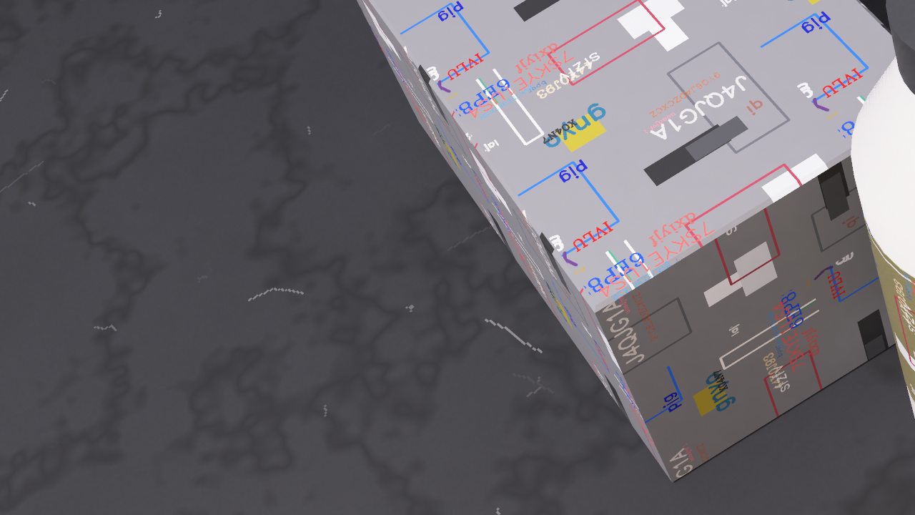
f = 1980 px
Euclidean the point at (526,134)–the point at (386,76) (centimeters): 12.3
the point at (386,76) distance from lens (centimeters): 51.1
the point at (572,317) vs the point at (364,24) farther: point at (364,24)
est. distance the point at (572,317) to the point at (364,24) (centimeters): 14.5
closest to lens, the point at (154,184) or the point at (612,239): point at (612,239)
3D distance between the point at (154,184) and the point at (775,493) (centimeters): 19.2
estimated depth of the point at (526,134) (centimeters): 39.4
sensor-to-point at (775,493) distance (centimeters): 40.6
